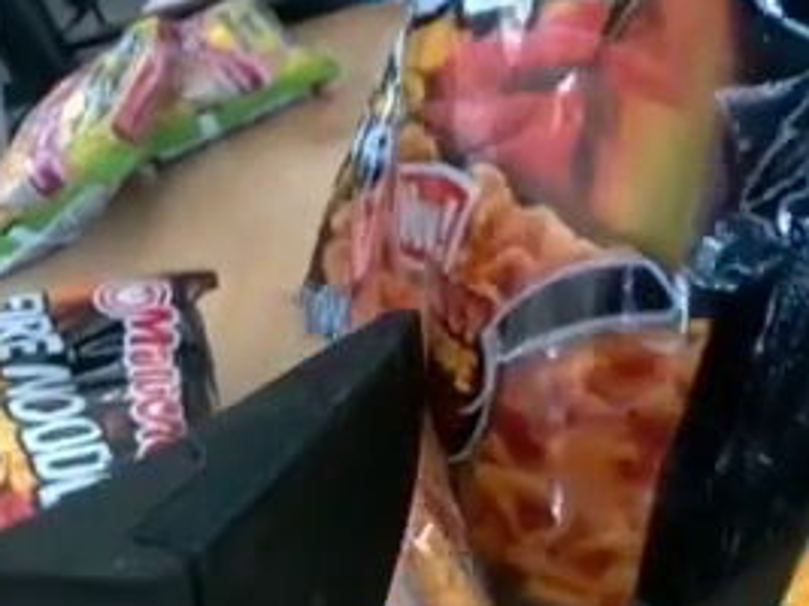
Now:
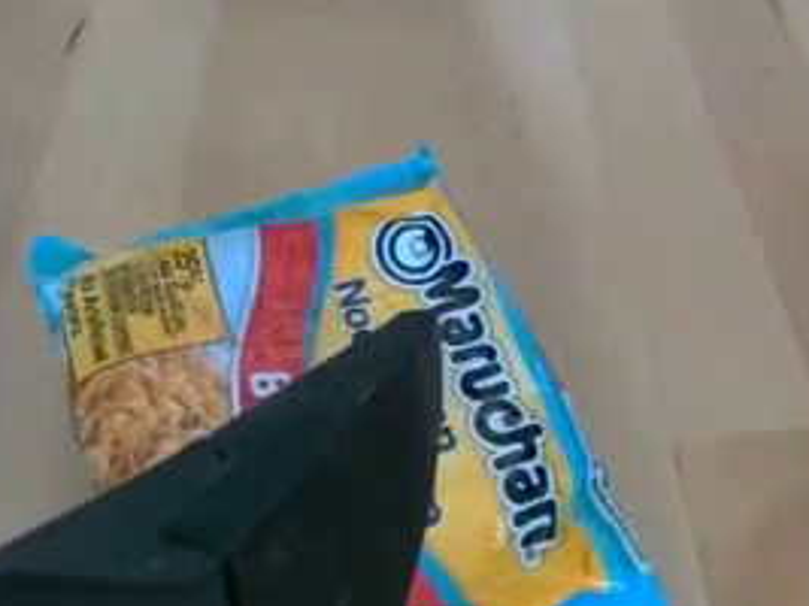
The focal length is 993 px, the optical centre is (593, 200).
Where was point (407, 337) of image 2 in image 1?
on the gripper
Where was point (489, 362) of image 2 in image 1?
hidden
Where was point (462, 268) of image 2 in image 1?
hidden
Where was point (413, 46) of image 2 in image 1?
hidden
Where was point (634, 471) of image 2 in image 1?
out of view
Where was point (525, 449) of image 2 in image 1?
hidden
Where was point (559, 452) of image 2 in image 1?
out of view
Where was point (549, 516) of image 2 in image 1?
out of view
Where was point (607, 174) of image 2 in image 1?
out of view
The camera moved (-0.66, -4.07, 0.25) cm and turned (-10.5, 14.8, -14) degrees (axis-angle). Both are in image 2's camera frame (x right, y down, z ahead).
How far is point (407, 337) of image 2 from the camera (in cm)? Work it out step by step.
In image 1: it moves with the camera, so can't triangulate
Estimated depth: about 9.8 cm
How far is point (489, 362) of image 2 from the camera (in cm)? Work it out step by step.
In image 1: hidden, so can't triangulate
Estimated depth: about 24.5 cm
